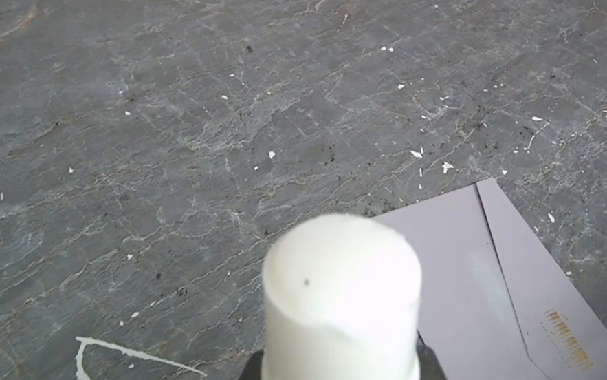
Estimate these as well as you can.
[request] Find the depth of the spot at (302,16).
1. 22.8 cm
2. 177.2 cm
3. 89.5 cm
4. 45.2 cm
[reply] 4.
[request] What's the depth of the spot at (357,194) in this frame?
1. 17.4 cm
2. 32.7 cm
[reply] 2.
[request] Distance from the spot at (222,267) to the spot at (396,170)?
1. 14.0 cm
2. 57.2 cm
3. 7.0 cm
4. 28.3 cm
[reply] 1.
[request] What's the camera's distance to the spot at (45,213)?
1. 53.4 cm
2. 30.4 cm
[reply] 2.
